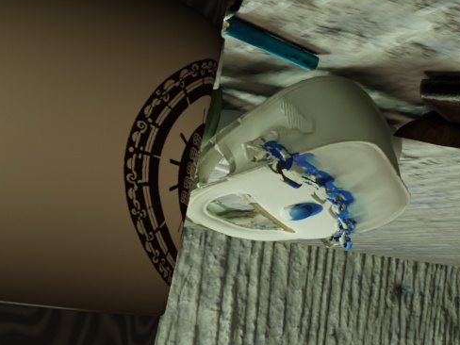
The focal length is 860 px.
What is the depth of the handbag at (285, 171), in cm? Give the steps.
Edges: (190, 194), (409, 194)
Physical size parallel to the image plane ≈ 19.7 cm
Apparent size = 409 - 190 = 219 px
Distance = focal length × physical size / apparent size = 860 × 19.7 / 219 = 77.4 cm
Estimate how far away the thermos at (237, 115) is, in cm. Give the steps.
Edges: (219, 121), (403, 144)
Physical size parallel to the image plane ≈ 18.4 cm
Apparent size = √((403 - 219)² + (144 - 121)²) = 185 px
Distance = focal length × physical size / apparent size = 860 × 18.4 / 185 = 85.5 cm
